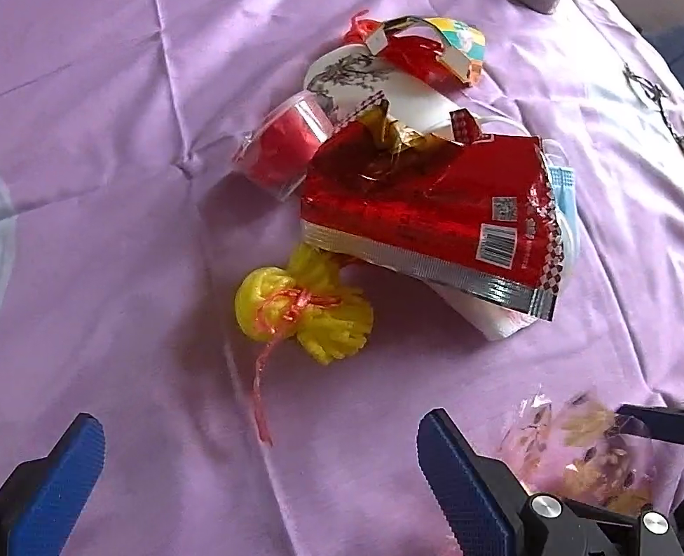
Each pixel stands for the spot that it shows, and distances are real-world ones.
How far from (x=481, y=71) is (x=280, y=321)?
0.262 meters

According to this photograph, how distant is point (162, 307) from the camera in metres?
0.187

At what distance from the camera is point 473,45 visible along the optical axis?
0.253m

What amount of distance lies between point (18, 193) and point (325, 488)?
0.228m

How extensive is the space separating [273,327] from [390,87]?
0.463 ft

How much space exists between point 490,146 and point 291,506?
17.2cm

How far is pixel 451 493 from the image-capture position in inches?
3.62

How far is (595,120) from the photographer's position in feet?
1.029

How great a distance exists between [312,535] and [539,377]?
143 mm

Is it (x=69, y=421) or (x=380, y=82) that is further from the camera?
(x=380, y=82)

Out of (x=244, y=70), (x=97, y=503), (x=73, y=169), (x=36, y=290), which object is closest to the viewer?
(x=97, y=503)

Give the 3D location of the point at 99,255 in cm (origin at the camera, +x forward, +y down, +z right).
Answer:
(19.0, -1.2, -11.9)

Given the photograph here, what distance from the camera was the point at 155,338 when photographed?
181mm

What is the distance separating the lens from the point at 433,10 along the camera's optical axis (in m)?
0.321

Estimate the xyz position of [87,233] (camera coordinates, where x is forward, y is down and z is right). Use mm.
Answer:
(193, -24, -129)

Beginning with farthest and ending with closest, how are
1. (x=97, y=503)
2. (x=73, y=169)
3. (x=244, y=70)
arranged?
1. (x=244, y=70)
2. (x=73, y=169)
3. (x=97, y=503)

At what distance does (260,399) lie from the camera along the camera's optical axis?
18.2cm

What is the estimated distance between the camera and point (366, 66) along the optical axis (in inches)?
8.77

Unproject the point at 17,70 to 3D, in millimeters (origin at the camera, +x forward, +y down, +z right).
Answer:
(224, -161, -228)

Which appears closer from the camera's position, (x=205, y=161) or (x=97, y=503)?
(x=97, y=503)

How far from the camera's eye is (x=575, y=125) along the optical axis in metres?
0.302

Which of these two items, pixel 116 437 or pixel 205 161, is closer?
pixel 116 437

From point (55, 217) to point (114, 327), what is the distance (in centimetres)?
7.5
